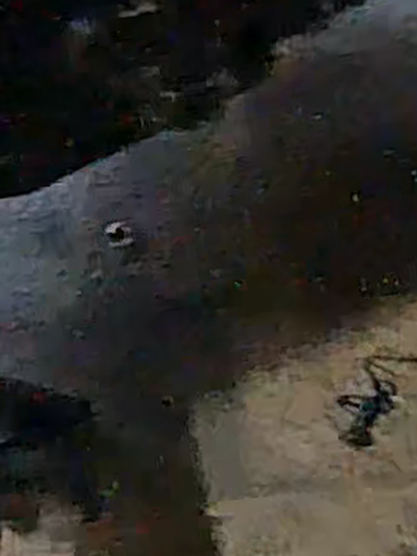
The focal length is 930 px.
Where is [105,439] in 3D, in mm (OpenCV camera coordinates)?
(-56, 88, 500)

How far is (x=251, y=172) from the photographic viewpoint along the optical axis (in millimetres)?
495

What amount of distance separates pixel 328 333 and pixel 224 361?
5.7cm

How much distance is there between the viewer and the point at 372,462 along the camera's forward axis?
49.6 cm

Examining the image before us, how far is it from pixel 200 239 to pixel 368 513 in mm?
168

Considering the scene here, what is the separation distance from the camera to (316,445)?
19.63 inches

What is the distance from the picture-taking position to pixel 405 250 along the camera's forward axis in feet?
1.634

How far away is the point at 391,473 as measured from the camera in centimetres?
49.4

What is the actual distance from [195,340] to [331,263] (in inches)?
3.28

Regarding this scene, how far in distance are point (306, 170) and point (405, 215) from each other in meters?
0.056

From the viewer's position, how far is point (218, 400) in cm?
50.5

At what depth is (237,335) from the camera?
1.656 ft

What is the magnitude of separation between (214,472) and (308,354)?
81mm

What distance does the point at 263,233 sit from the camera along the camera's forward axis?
0.500m

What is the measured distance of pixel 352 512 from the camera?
494 mm

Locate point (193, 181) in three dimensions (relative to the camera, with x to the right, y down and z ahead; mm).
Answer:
(-8, -52, 498)

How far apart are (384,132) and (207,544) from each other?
0.775 ft

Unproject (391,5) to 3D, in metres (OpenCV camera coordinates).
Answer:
(0.090, -0.135, 0.472)
